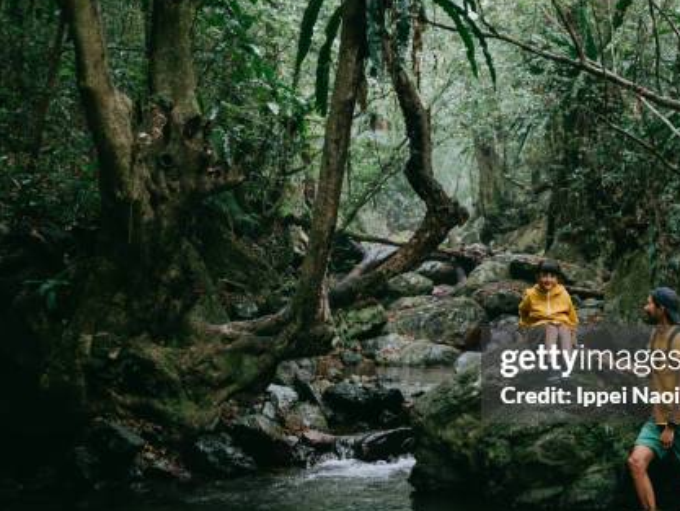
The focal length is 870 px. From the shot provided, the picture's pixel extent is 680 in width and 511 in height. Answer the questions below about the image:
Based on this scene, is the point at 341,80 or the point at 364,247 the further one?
the point at 364,247

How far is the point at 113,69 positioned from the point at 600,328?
6.40 meters

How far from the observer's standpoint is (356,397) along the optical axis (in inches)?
423

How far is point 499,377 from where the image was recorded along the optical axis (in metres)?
7.53

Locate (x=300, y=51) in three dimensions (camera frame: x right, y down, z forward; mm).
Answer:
(-298, -1568, 6738)

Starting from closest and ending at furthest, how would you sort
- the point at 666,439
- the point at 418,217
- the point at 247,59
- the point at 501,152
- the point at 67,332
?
the point at 666,439 → the point at 67,332 → the point at 247,59 → the point at 501,152 → the point at 418,217

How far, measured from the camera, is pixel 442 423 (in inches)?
298

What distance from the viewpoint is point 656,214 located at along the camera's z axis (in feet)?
42.0

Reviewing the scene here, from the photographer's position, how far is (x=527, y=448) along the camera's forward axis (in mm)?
6906

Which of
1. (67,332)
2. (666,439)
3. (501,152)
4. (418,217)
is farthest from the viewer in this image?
(418,217)

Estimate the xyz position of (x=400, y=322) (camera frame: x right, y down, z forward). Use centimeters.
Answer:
(121, 134, 1743)

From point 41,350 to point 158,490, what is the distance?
165 cm

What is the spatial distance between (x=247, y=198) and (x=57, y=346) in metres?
7.41

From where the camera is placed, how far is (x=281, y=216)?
14.7m

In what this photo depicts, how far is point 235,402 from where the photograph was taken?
32.5ft

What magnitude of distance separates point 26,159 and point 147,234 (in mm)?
3165

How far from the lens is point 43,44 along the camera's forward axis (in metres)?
10.7

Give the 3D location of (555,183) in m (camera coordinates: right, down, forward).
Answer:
(4.56, -1.52, 18.21)

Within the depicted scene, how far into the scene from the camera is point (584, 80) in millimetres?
13160

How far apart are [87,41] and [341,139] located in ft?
6.70

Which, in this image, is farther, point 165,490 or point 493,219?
point 493,219

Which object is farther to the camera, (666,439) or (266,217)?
(266,217)

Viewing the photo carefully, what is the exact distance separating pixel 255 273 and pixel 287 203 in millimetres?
2014
